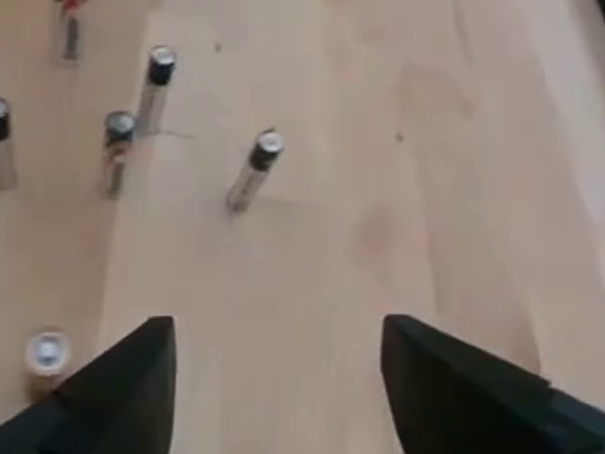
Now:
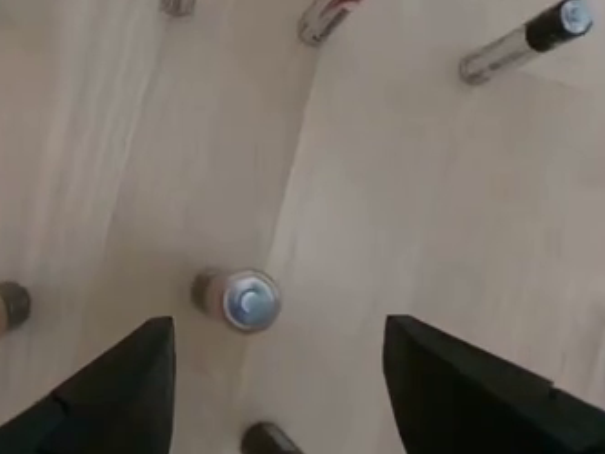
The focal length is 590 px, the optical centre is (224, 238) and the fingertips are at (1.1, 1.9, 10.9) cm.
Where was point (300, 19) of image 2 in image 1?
[98, 181]
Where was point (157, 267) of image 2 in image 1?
out of view
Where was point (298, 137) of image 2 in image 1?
[107, 269]
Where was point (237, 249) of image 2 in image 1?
[64, 353]
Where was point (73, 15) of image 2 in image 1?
out of view
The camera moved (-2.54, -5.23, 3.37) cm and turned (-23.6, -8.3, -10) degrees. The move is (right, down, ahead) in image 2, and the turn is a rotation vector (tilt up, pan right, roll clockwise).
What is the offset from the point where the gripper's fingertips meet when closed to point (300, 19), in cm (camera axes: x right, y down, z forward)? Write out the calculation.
Same point in image 1: (98, 181)
Lens distortion: small
With the camera's turn undone = (98, 181) rotated by (23.6, 8.3, 10) degrees = (211, -103)
Parallax in y = -103 - 19 = -122 px
Pixels from centre = -103 - 238 = -341 px
Depth = (focal length * move down - pixels from centre * move ahead) / parallax = (590 * (-5.23) - (-341) * 3.37) / (-122) = (-3085.7 - (-1149.17)) / (-122) = -1936.53 / (-122) = 15.9 cm
Right of the camera = (x - centre x) * depth / focal length = (300 - 224) * 15.9 / 590 = 2.0 cm
Down from the camera = (y - centre y) * depth / focal length = (19 - 238) * 15.9 / 590 = -5.9 cm
Offset = (right, down, depth) - fingertips = (2.0, -5.9, 15.9) - (1.1, 1.9, 10.9) = (0.9, -7.8, 5.0) cm
If I closed now, would that point be between the fingertips? no
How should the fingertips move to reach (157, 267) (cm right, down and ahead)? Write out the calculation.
Same point in image 1: out of view, so can't triangulate
Depth by eye ~ 15.5 cm
Right of the camera = (x - centre x) * depth / focal length = (157 - 224) * 15.5 / 590 = -1.8 cm
Down from the camera = (y - centre y) * depth / focal length = (267 - 238) * 15.5 / 590 = 0.8 cm
Offset = (right, down, depth) - fingertips = (-1.8, 0.8, 15.5) - (1.1, 1.9, 10.9) = (-2.9, -1.1, 4.6) cm
If I closed now, would that point be between the fingertips? no
